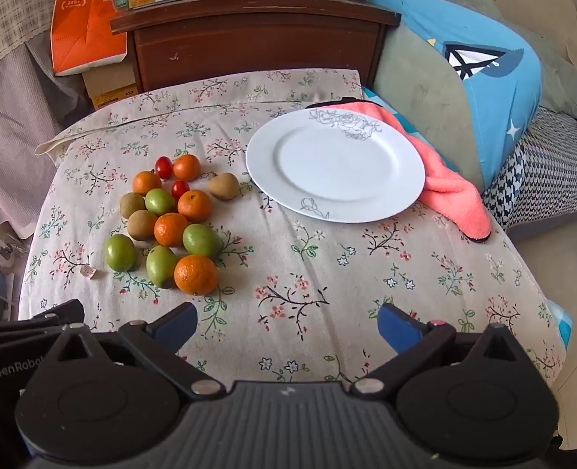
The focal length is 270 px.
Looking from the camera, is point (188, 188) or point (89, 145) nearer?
point (188, 188)

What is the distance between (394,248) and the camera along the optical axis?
250mm

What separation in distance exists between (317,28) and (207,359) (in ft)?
1.63

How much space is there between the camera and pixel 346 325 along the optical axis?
0.662 ft

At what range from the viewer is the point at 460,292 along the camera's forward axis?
22.6 centimetres

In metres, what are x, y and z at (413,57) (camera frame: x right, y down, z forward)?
(0.217, -0.308, 0.373)

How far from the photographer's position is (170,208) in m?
0.24

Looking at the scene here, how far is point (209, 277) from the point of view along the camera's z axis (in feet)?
0.63

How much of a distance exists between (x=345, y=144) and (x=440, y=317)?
227mm

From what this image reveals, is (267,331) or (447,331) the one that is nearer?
(447,331)

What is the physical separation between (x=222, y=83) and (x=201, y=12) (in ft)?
0.42

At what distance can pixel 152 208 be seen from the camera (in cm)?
23.6

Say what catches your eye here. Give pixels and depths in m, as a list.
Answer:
- empty white round plate (336, 209): 0.253 m
- orange (196, 275): 0.187 m
- floral-cloth table (328, 258): 0.235 m

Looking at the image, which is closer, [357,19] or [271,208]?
[271,208]

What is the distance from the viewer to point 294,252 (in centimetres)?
23.7

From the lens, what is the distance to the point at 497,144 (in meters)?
0.28

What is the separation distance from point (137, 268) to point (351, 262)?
0.19 meters

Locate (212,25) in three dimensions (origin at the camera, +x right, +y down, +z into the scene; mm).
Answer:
(-118, -325, 330)
